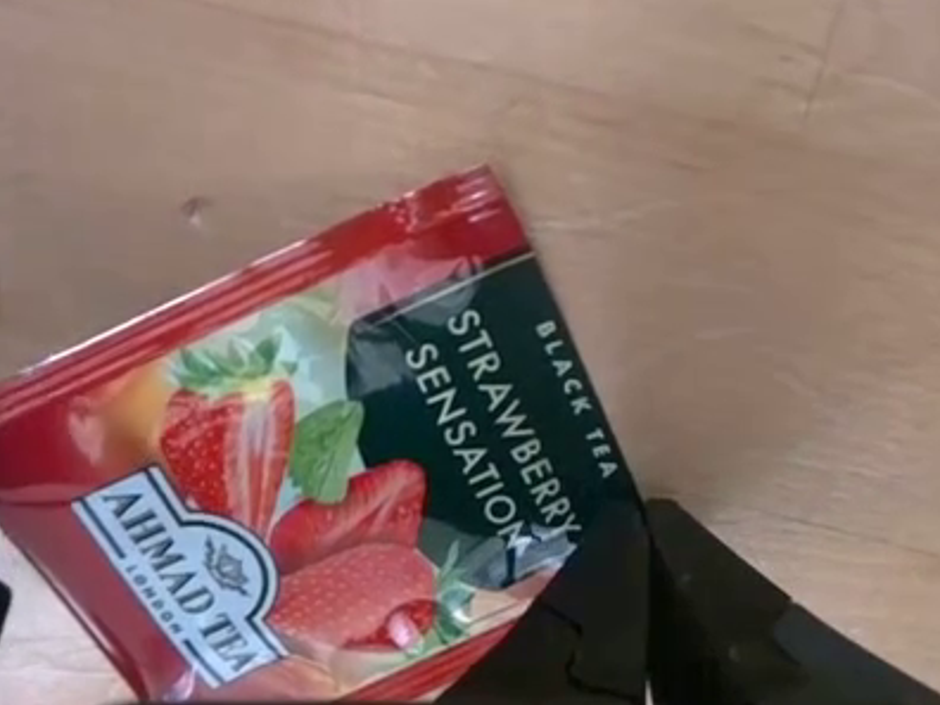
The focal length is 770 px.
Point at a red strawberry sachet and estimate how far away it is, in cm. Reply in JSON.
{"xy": [295, 478], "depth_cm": 9.8}
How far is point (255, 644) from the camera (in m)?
0.10
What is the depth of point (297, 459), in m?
0.10
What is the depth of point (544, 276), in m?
0.09
